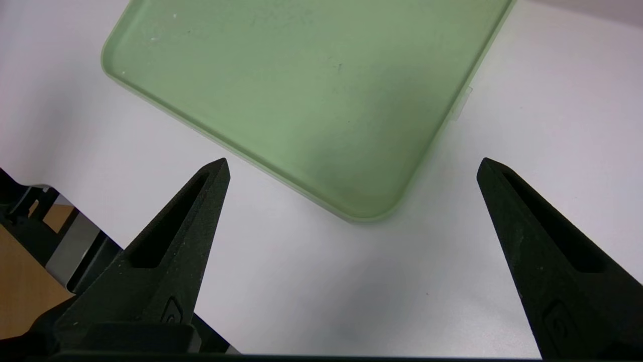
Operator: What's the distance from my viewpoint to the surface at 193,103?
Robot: 33.5 centimeters
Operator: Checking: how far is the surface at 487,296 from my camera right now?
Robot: 22.9 centimeters
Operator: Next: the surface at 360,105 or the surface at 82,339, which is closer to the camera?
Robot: The surface at 82,339
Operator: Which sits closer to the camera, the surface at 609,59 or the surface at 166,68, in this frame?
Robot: The surface at 609,59
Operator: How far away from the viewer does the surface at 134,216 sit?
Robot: 32.9 centimeters
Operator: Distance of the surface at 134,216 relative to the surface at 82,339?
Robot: 31.1 centimeters
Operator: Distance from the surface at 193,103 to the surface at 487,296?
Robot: 31.7 centimeters
